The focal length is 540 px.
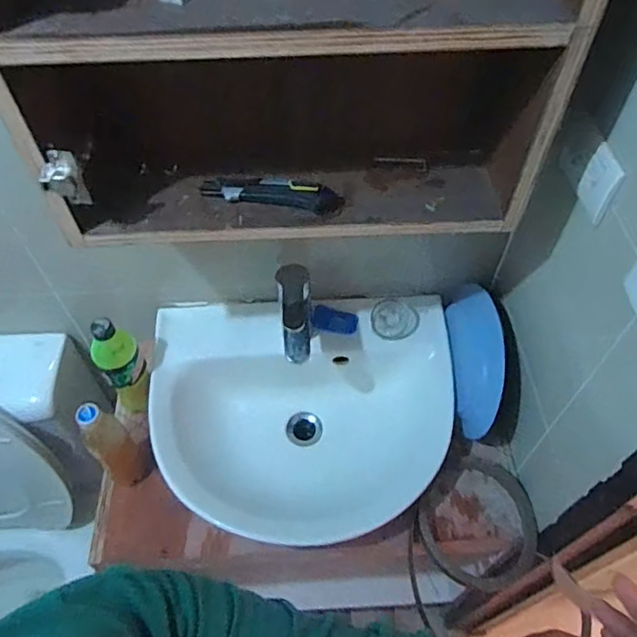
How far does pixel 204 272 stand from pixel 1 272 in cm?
37.2

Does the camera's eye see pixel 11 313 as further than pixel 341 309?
Yes

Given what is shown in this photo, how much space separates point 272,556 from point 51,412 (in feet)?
1.64

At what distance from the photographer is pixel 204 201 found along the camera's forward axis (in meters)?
0.61

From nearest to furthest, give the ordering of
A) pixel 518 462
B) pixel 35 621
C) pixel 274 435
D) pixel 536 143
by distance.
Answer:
pixel 35 621, pixel 536 143, pixel 518 462, pixel 274 435

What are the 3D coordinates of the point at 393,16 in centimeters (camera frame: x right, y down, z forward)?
(6.2, -24.7, 43.9)

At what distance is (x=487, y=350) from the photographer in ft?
2.57

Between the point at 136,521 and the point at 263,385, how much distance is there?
11.16 inches

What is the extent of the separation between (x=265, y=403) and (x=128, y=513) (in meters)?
0.27

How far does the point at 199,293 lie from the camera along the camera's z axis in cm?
92.2

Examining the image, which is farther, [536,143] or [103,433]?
[103,433]

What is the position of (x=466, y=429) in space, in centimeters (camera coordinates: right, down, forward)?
(22.0, 16.4, 79.5)

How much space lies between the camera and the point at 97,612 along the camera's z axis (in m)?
0.35

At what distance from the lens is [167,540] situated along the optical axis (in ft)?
2.56

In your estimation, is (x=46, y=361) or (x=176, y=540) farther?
(x=46, y=361)

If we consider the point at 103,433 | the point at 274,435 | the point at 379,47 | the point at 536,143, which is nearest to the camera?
the point at 379,47

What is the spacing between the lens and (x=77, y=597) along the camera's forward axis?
1.143 ft

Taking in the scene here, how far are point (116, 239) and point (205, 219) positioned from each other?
100 mm

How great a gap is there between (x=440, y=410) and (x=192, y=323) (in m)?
0.42

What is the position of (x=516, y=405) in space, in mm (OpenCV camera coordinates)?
(304, 134, 822)

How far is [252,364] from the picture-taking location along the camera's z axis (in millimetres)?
901

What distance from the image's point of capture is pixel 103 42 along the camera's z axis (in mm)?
428

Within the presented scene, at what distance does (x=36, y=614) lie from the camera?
33.1 cm
